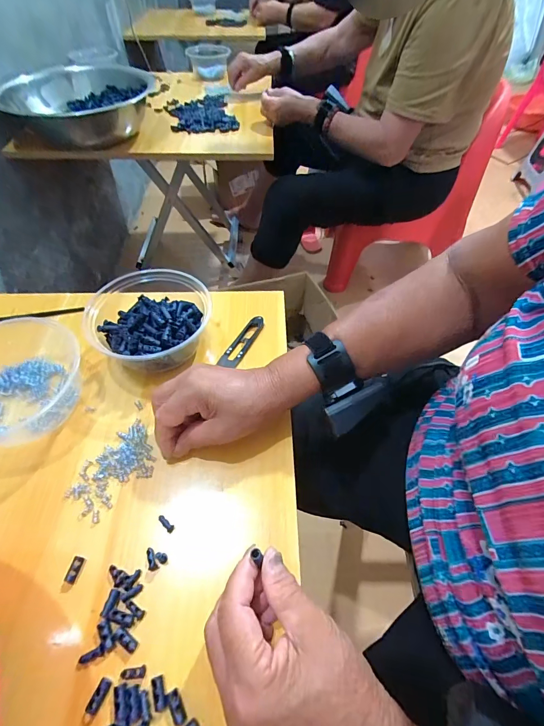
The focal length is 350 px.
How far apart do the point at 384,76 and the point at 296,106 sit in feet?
0.763

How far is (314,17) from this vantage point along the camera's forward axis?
1.290 metres

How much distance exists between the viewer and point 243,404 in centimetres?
31.3

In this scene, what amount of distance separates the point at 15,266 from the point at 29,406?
1.855 ft

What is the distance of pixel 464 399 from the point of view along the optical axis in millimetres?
237

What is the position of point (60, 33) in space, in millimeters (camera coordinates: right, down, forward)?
(-604, -940, 999)

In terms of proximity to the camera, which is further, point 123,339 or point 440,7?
point 440,7

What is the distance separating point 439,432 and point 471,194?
0.996 meters

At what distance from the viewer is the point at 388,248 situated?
1.243 metres

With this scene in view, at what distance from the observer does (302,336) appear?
3.400ft

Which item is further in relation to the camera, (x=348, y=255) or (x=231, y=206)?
(x=231, y=206)

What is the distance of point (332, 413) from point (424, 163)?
809 mm

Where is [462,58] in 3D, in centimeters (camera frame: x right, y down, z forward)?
(36.5, -58.2, 66.9)

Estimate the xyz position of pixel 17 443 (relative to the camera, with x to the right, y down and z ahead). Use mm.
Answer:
(-250, 79, 344)

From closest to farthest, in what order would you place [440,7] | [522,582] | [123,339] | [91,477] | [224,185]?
[522,582] → [91,477] → [123,339] → [440,7] → [224,185]

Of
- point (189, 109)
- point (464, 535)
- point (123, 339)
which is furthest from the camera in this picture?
point (189, 109)

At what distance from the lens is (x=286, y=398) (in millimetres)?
322

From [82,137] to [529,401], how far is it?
915 mm

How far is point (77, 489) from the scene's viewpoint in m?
0.323

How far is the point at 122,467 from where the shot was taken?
0.337m

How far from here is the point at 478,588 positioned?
231 millimetres

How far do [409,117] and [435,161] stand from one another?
16.2 cm

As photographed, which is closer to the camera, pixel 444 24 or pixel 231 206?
pixel 444 24
